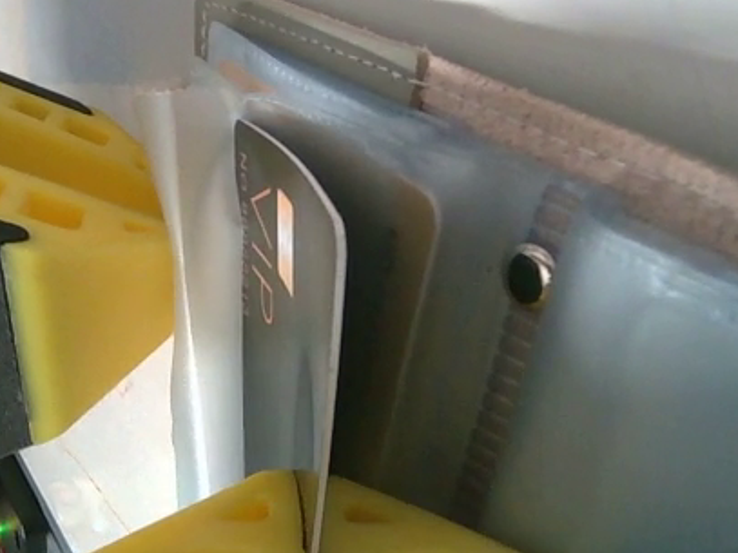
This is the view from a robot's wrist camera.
Q1. Say which is nearer to the lens: the point at <67, 365> or the point at <167, 497>.
A1. The point at <67, 365>.

Q2. Say which is nearer to the lens: the point at <301, 532> or the point at <187, 325>.
A2. The point at <301, 532>.

Q3. How far is the point at <691, 321> from the point at <301, 532> (centimetres)?
A3. 4.4 cm.

Q4. how far is it the point at <604, 8> to the point at <187, 325>
Give it in centimetres.
A4. 7.7 cm.

Q5. If I drew a straight line from the point at <67, 365> to the point at <630, 24>, how long would it be (centimetres)?
A5. 8.7 cm.

